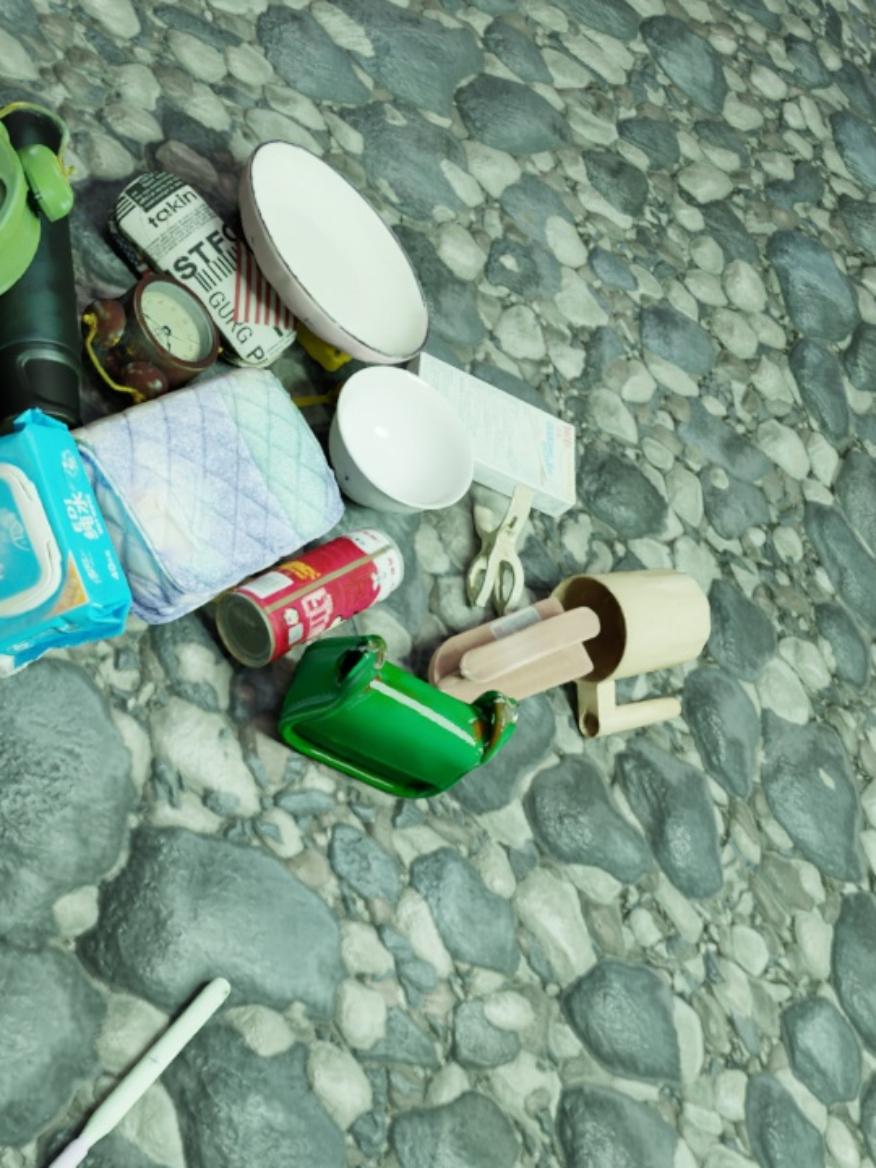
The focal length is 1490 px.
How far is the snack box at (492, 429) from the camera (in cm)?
120.0
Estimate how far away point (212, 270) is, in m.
1.061
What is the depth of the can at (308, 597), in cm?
100.0
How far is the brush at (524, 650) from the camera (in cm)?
107.0
